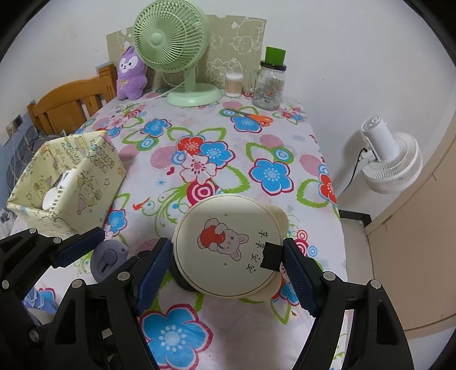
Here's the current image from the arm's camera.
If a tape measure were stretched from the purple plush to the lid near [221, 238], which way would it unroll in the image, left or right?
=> right
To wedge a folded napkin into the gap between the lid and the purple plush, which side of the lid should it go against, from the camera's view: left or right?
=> left
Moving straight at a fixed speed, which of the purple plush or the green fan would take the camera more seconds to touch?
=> the purple plush
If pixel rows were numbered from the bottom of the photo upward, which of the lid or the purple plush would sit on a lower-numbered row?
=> the lid
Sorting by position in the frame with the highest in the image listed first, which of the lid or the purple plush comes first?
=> the purple plush
